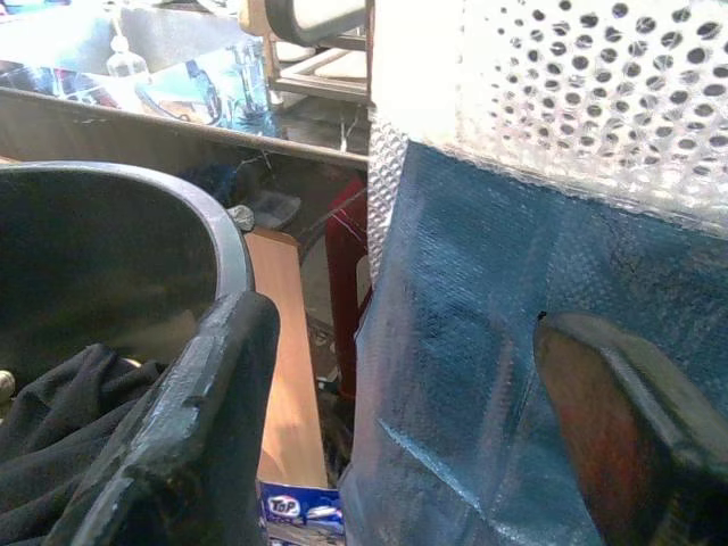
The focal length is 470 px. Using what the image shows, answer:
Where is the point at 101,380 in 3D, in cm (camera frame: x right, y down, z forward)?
(-14.1, 6.0, 24.7)

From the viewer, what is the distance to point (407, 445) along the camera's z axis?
1.091 ft

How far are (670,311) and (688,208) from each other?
0.144 ft

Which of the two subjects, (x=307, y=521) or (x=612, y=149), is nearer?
(x=612, y=149)

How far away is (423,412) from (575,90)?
0.717 ft

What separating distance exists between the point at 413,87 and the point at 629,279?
12.2 centimetres

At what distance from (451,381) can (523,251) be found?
0.337ft

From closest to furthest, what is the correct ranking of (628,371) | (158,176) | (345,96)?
(628,371)
(158,176)
(345,96)

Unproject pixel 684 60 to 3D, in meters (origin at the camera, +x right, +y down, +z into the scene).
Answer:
(0.093, -0.060, 0.134)

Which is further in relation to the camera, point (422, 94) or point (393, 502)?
point (393, 502)

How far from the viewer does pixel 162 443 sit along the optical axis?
0.192 ft

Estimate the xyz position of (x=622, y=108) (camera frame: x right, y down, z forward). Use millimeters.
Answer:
(84, -52, 150)

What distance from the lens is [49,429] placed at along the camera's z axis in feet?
0.73

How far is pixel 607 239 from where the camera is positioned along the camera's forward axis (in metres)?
0.18

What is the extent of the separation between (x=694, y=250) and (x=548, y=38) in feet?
0.29

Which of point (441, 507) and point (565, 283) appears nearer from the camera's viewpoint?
point (565, 283)

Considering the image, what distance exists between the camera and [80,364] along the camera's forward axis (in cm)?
26.8

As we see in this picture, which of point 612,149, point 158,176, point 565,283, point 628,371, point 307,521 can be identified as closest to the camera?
point 628,371

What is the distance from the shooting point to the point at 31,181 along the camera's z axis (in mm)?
259

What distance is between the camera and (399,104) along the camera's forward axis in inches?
8.86

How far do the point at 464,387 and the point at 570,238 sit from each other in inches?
4.54

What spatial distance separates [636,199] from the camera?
163 mm

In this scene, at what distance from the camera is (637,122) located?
0.15 metres
